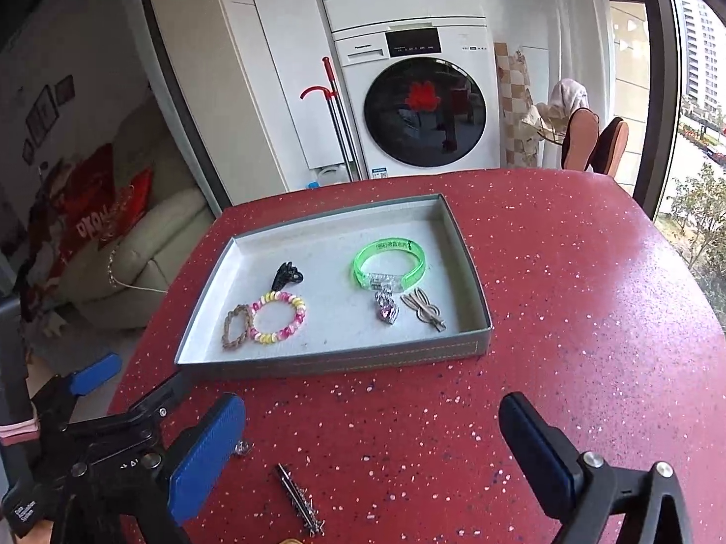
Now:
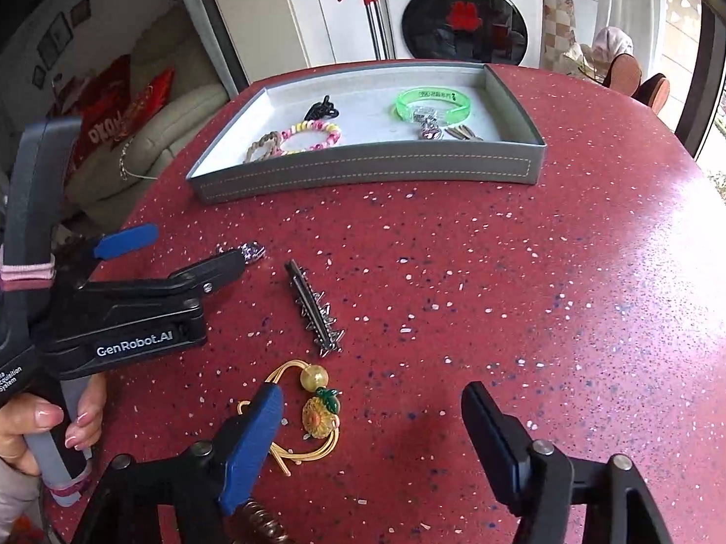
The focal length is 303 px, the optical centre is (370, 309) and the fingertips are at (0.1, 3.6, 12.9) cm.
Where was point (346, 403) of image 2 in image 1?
out of view
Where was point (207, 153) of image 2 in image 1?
[189, 326]
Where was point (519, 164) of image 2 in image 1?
[467, 346]
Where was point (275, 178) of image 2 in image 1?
[254, 370]
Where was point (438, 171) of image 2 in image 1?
[393, 363]
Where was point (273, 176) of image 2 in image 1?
[252, 369]
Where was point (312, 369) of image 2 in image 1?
out of view
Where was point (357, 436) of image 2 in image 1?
out of view
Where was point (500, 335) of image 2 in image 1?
[444, 515]
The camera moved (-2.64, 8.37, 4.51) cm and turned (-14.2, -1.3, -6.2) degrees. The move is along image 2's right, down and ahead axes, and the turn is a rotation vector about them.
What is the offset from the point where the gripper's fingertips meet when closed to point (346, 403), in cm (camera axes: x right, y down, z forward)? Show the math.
Match in image 1: out of view, so can't triangulate
Depth by eye: about 14.3 cm
Right of the camera: about -1.2 cm
Down from the camera: about 4.6 cm
Offset = (right, down, depth) - fingertips = (-1.2, 4.6, 14.3) - (0.1, 3.6, 12.9) = (-1.3, 1.0, 1.4) cm
Between the fingers? maybe
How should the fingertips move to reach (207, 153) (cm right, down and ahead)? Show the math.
Match in image 1: (189, 326)
Lens distortion: too large to triangulate
Depth by eye: about 23.4 cm
Right of the camera: about -15.9 cm
Down from the camera: about -15.2 cm
Offset = (right, down, depth) - fingertips = (-15.9, -15.2, 23.4) - (0.1, 3.6, 12.9) = (-16.0, -18.8, 10.5) cm
Between the fingers? no
